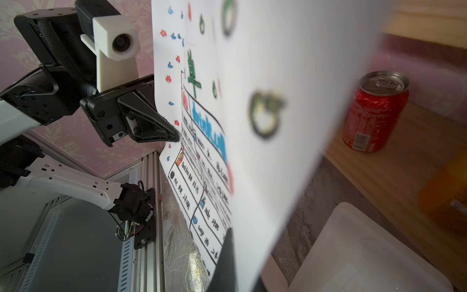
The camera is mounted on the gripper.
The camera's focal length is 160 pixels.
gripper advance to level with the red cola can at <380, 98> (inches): 6.1
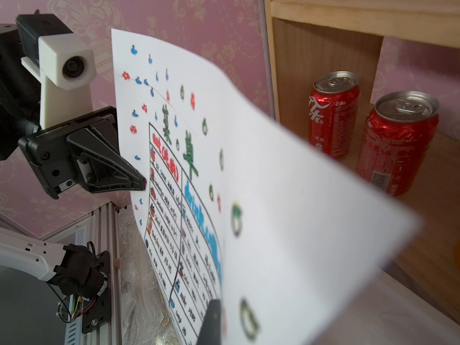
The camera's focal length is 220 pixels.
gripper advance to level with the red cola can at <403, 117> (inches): 6.7
